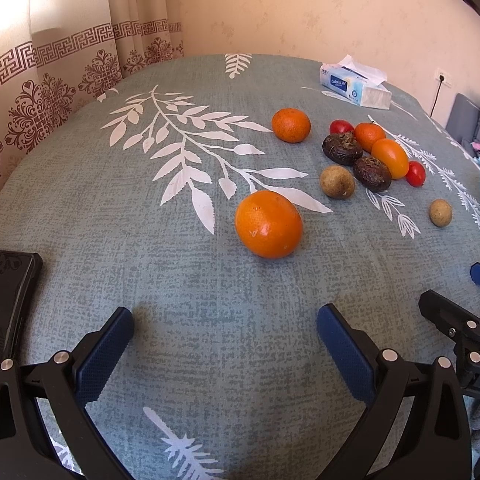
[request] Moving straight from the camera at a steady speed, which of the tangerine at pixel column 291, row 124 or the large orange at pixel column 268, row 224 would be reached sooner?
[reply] the large orange
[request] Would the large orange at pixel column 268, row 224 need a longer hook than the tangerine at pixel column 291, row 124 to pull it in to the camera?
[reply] no
